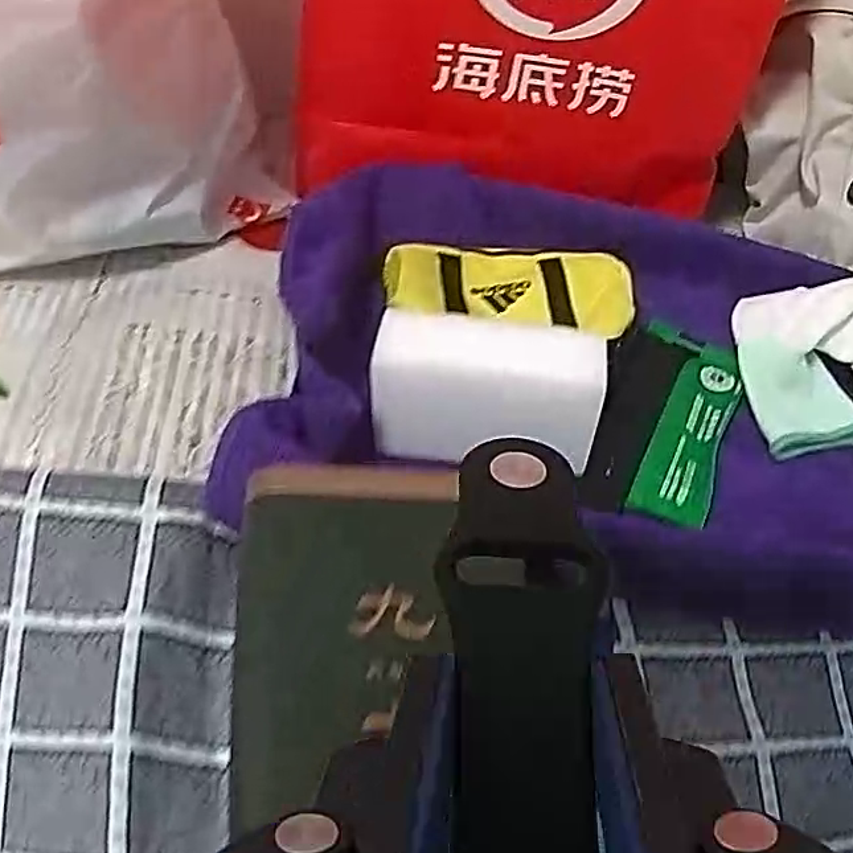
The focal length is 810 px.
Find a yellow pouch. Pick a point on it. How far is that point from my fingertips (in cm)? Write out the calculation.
Where the fingertips would meet: at (517, 683), depth ≈ 13.1 cm
Yellow pouch: at (508, 282), depth ≈ 35.6 cm
Forward = object depth - fingertip depth = 35.6 - 13.1 = 22.5 cm
Right of the fingertips ≈ -0.5 cm
Down from the fingertips ≈ -11.9 cm
Distance = sqrt(forward^2 + right^2 + down^2) = sqrt(22.5^2 + (-0.5)^2 + (-11.9)^2) = 25.5 cm
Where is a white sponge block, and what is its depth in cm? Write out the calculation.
Location: (488, 381)
Edge pixels: (369, 382), (602, 403)
Size in the image = sqrt((602 - 369)^2 + (403 - 382)^2) = 234 px
Real size ≈ 8.1 cm
Distance from the camera = focal length * real size / size in the image = 810 * 8.1 / 234 = 28.0 cm
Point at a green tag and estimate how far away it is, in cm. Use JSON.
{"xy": [687, 447], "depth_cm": 33.8}
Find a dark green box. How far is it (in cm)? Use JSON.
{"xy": [323, 639], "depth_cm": 19.3}
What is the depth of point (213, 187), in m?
0.35
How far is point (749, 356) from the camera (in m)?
0.36
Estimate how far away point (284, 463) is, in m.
0.24
